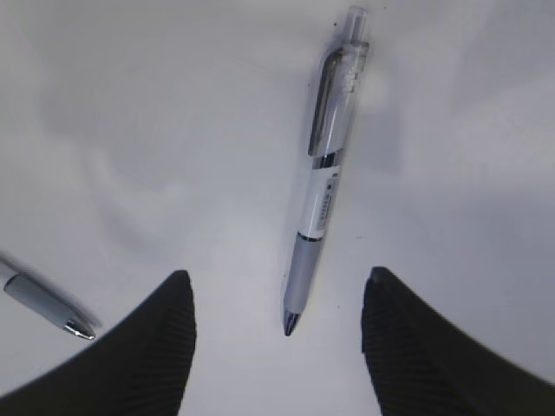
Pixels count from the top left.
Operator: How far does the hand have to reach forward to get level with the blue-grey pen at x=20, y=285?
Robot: 9.8 centimetres
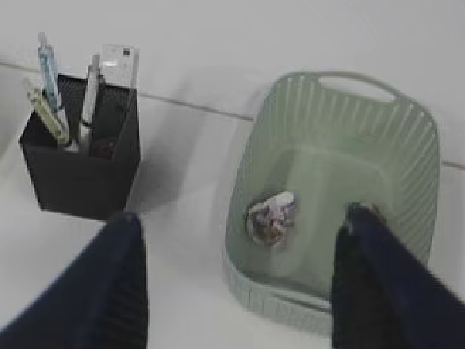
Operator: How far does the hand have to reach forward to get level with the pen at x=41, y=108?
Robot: 38.1 centimetres
